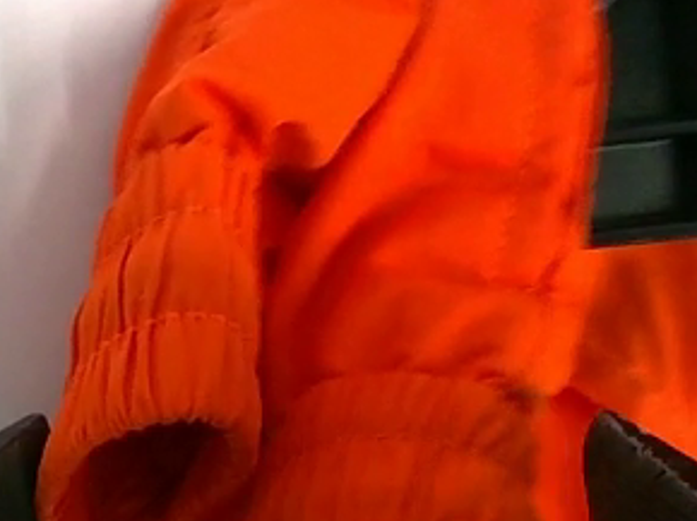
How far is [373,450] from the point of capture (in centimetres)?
14.2

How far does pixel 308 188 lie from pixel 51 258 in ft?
0.16

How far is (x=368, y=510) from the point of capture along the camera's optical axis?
13.5cm

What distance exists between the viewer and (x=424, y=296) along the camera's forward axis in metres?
0.16

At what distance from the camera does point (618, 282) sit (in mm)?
260

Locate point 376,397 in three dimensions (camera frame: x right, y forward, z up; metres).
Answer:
(0.004, 0.147, -0.022)

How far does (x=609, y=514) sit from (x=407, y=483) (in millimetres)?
30

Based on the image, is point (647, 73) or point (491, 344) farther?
point (647, 73)

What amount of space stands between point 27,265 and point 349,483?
0.07 metres

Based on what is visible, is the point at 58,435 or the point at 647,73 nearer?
the point at 58,435

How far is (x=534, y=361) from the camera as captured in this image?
0.516ft

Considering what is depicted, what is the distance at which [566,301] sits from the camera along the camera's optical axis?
16.9 centimetres

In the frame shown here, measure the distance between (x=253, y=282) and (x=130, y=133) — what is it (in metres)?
0.05

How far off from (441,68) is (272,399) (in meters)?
0.07

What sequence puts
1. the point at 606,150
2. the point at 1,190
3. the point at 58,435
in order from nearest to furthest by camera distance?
the point at 58,435 < the point at 1,190 < the point at 606,150

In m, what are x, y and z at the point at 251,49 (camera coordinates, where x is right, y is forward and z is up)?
(-0.017, 0.164, 0.036)

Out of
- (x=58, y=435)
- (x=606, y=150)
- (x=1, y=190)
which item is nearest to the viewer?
(x=58, y=435)

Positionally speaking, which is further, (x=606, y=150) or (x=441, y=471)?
(x=606, y=150)

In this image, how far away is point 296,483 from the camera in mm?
141

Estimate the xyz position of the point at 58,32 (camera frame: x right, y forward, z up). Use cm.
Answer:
(-5.1, 16.7, 4.0)

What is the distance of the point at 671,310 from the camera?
26.8 cm

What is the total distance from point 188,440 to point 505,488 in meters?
0.05

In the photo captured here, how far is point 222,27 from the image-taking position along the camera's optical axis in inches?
6.68
